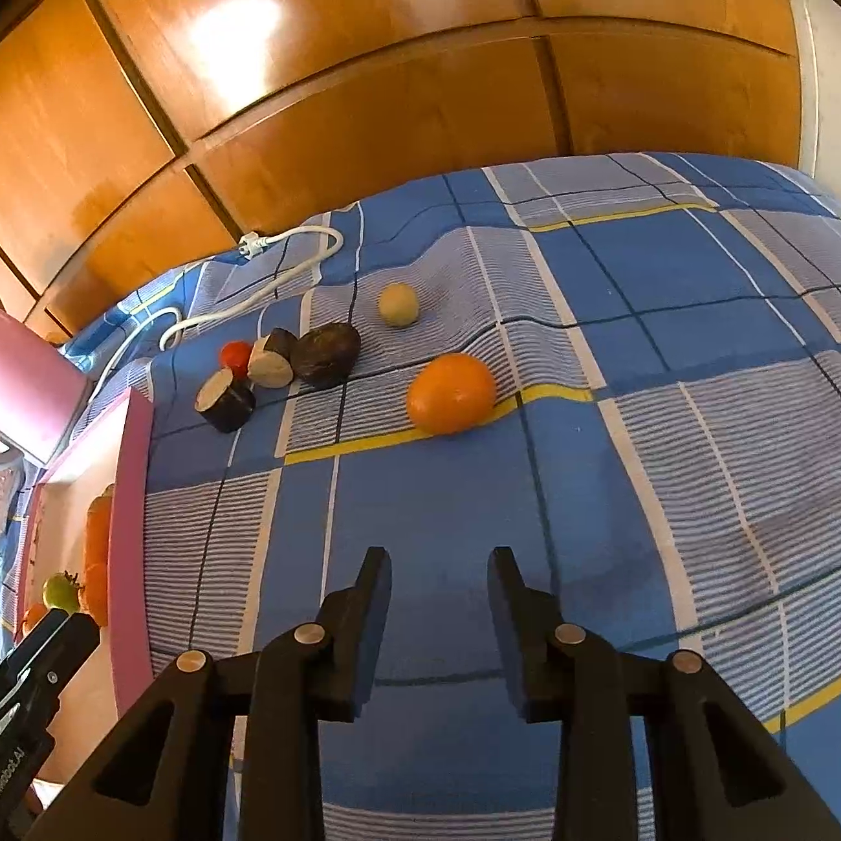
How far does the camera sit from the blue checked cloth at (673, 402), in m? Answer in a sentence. The blue checked cloth at (673, 402) appears at a camera distance of 0.151m.
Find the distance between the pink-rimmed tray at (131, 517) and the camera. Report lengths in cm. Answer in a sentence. The pink-rimmed tray at (131, 517) has a depth from the camera of 19.6cm.
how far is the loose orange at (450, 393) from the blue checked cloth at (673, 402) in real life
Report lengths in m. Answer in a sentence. The vector from the blue checked cloth at (673, 402) to the loose orange at (450, 393) has a length of 0.098m.
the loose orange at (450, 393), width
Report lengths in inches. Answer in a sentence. Measured across, the loose orange at (450, 393) comes to 1.6in.
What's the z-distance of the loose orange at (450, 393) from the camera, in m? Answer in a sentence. The range from the camera to the loose orange at (450, 393) is 0.161m.
